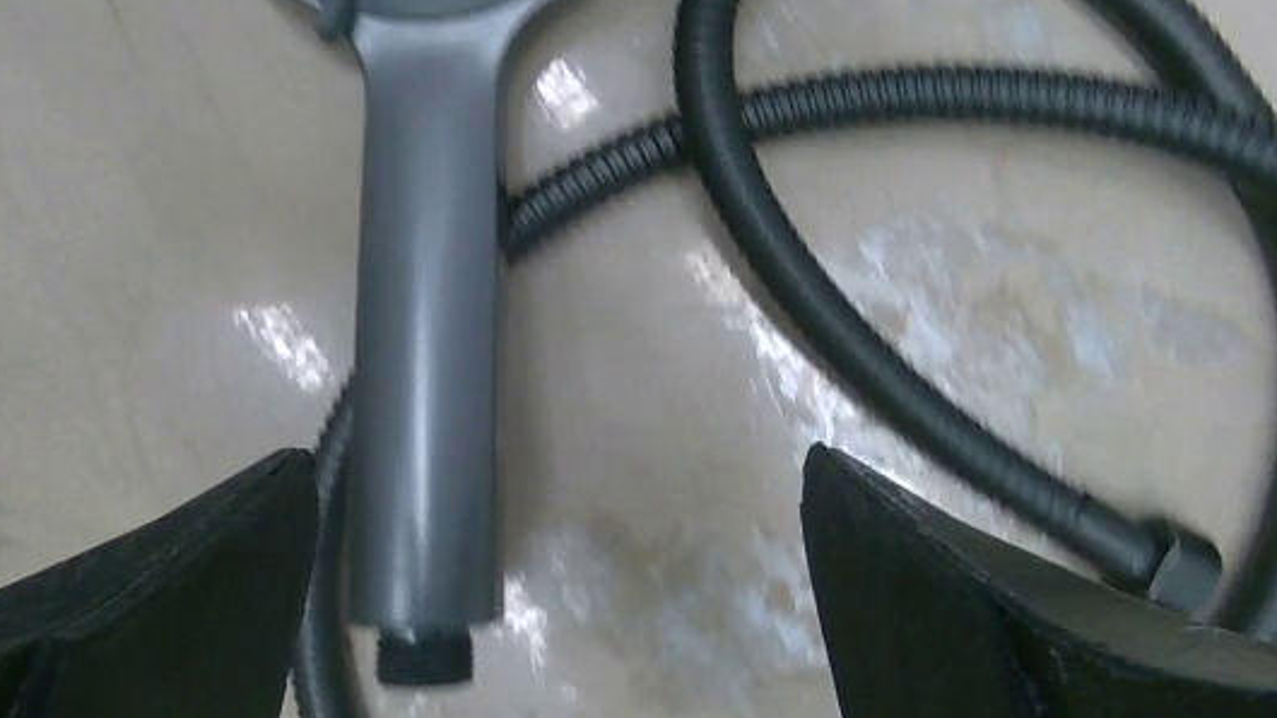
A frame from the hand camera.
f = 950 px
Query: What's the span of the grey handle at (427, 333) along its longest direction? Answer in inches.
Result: The length of the grey handle at (427, 333) is about 5.0 inches.
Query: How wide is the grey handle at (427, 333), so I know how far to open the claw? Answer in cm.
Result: In reality, the grey handle at (427, 333) is 2.9 centimeters wide.
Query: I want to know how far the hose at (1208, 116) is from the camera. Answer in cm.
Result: The hose at (1208, 116) has a depth from the camera of 19.8 centimeters.
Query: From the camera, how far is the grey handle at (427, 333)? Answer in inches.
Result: The grey handle at (427, 333) is at a depth of 7.7 inches.
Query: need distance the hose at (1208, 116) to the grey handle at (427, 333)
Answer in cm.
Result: The distance from the hose at (1208, 116) to the grey handle at (427, 333) is 17.1 centimeters.
